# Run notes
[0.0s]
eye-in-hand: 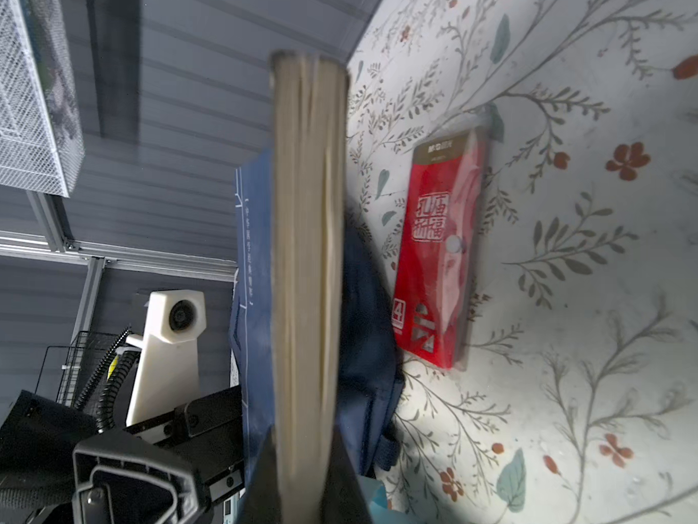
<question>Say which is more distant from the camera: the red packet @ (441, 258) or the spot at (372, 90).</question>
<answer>the spot at (372, 90)</answer>
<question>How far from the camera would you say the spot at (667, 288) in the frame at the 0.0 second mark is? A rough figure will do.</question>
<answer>approx. 164 millimeters</answer>
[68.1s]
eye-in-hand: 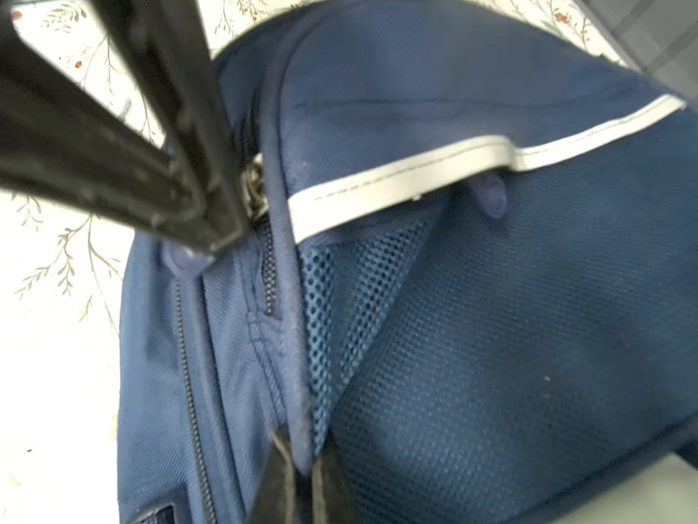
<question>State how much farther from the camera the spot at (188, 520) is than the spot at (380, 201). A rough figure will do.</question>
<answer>approx. 32 millimeters</answer>
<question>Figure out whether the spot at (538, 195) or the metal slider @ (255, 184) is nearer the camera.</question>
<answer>the metal slider @ (255, 184)</answer>
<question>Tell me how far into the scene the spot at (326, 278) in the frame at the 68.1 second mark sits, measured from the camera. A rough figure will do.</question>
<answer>approx. 86 millimeters</answer>
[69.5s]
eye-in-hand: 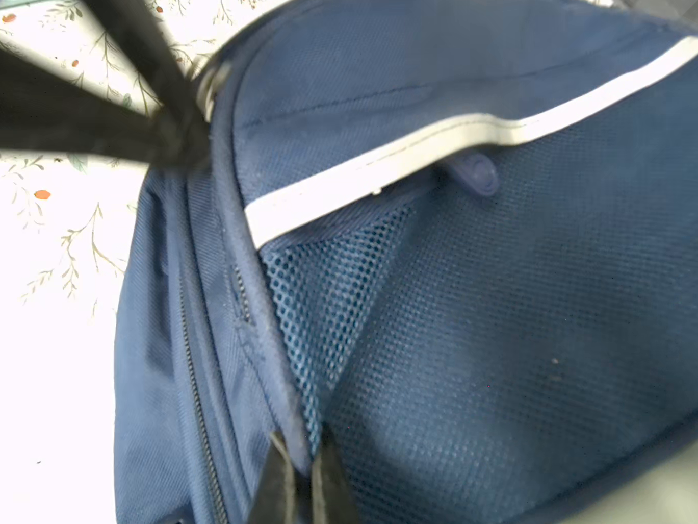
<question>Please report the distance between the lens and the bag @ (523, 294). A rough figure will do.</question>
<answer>approx. 110 millimeters</answer>
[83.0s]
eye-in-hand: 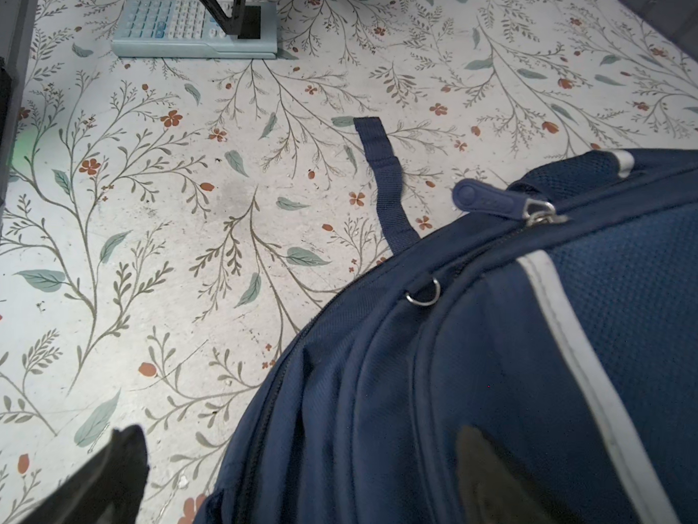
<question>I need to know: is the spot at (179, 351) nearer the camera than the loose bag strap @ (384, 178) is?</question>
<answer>yes</answer>
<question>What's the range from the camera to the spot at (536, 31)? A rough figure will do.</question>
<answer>approx. 427 millimeters</answer>
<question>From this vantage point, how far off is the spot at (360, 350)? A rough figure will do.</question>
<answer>approx. 121 millimeters</answer>
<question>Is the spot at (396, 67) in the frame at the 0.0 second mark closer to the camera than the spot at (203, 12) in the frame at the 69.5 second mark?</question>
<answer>no</answer>
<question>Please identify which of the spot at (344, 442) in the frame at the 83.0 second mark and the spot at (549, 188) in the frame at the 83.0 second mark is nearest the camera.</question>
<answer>the spot at (344, 442) in the frame at the 83.0 second mark</answer>
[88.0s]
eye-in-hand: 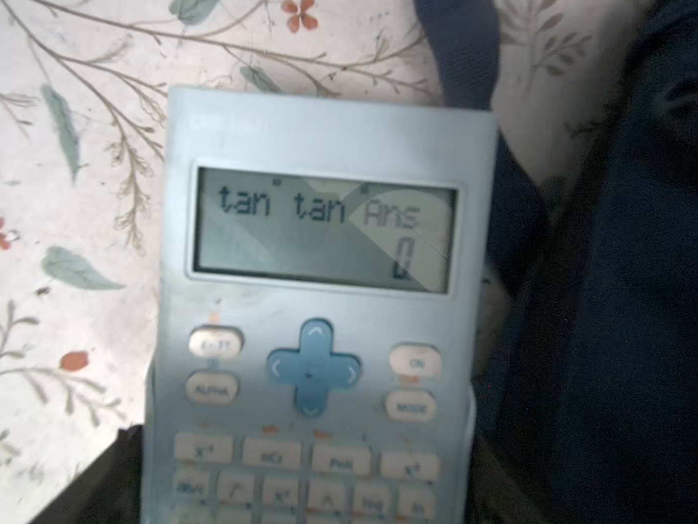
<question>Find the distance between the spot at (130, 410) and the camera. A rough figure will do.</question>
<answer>approx. 126 millimeters</answer>
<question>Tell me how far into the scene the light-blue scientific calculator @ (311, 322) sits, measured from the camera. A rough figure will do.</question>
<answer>approx. 78 millimeters</answer>
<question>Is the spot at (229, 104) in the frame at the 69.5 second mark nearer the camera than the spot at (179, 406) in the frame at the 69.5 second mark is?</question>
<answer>yes</answer>
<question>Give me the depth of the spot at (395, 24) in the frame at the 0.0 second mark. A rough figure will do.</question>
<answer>approx. 373 millimeters</answer>
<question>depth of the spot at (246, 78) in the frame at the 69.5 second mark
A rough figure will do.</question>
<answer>approx. 95 millimeters</answer>
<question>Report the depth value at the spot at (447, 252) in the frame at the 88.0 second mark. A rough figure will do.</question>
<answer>approx. 82 millimeters</answer>
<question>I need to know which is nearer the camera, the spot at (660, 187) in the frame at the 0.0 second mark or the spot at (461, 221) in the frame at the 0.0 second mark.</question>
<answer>the spot at (660, 187) in the frame at the 0.0 second mark</answer>
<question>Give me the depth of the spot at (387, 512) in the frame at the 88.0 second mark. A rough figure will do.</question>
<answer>approx. 82 millimeters</answer>
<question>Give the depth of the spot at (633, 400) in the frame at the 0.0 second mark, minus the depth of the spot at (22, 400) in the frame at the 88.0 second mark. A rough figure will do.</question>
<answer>51 millimeters</answer>
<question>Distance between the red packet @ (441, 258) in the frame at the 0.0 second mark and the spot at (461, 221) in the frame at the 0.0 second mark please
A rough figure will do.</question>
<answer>approx. 29 millimeters</answer>
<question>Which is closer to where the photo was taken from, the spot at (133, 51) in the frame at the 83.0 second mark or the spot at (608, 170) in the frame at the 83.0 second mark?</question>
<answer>the spot at (608, 170) in the frame at the 83.0 second mark</answer>
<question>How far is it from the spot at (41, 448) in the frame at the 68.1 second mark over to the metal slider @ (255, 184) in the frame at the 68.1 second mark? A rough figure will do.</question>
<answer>approx. 208 millimeters</answer>
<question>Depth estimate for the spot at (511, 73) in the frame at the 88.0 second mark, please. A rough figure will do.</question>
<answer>approx. 139 millimeters</answer>
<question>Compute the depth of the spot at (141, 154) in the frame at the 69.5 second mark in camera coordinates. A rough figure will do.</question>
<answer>approx. 93 millimeters</answer>
